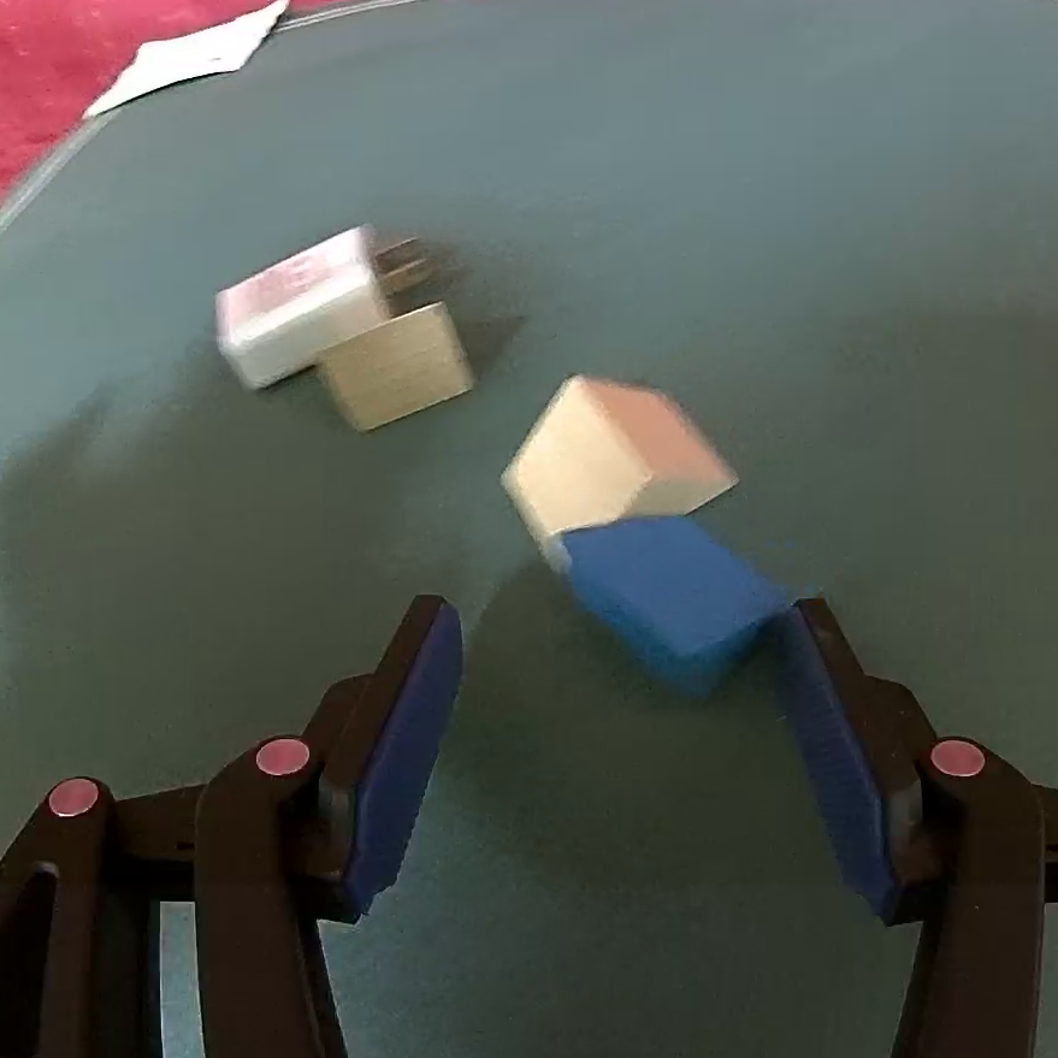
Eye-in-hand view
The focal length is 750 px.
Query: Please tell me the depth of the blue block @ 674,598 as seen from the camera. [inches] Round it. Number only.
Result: 5
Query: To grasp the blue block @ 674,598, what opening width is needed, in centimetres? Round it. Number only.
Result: 3
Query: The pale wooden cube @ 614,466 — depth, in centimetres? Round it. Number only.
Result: 13
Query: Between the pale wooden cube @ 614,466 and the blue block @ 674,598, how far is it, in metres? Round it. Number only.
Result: 0.03
